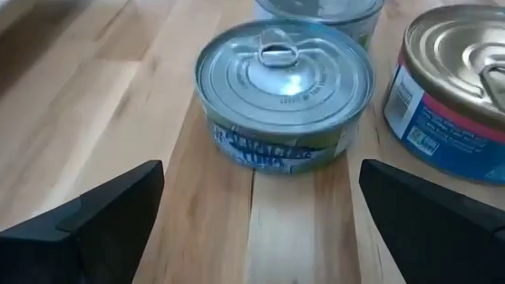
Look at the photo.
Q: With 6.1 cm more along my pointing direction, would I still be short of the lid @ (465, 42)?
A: No
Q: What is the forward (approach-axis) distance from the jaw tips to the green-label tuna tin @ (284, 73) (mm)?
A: 38 mm
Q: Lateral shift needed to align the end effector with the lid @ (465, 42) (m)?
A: 0.094 m to the right
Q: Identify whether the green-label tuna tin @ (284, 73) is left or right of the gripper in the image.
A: Right
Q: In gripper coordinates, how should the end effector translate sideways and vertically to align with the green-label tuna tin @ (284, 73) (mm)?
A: 11 mm to the right / 31 mm up
